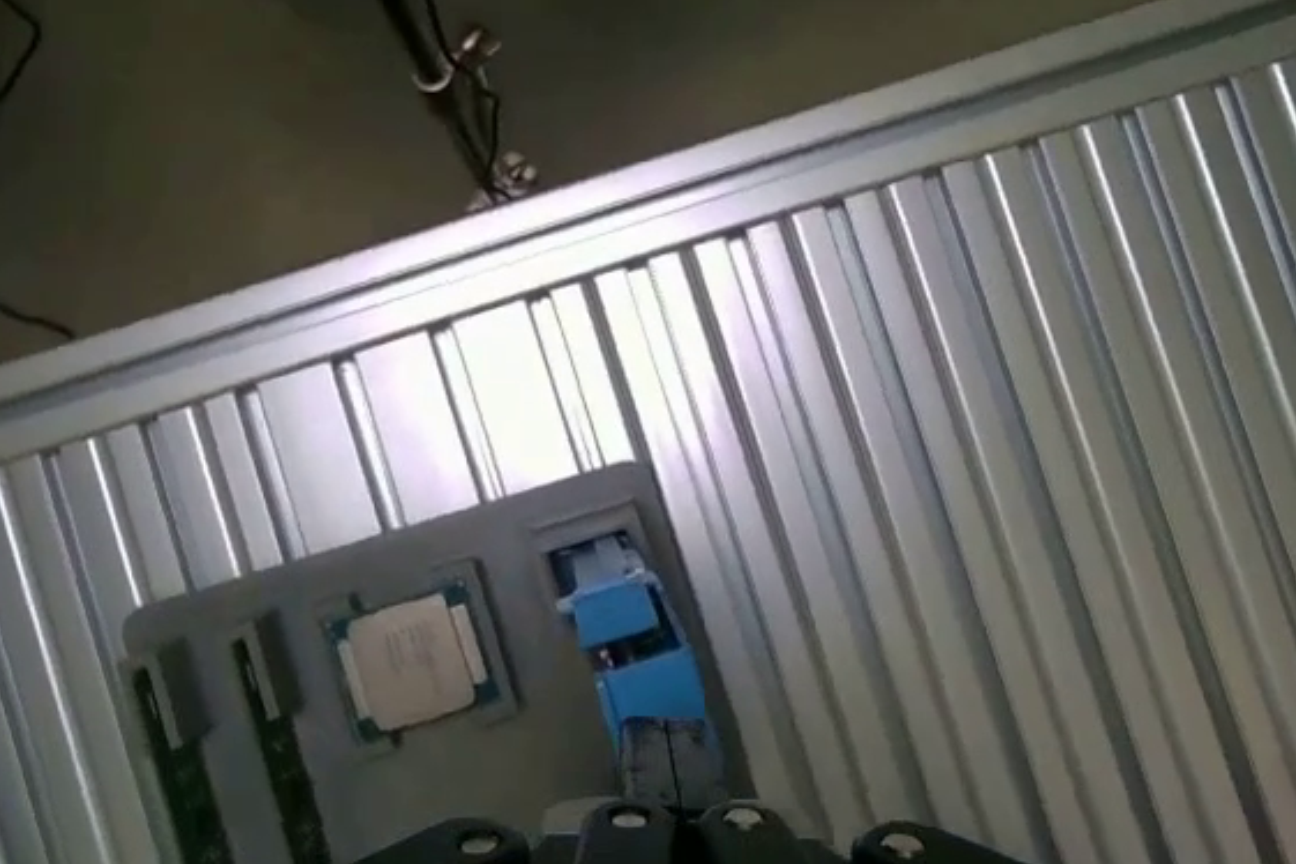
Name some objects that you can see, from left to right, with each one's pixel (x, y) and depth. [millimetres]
- blue plastic part: [617, 611], 183 mm
- blue plastic part: [668, 684], 182 mm

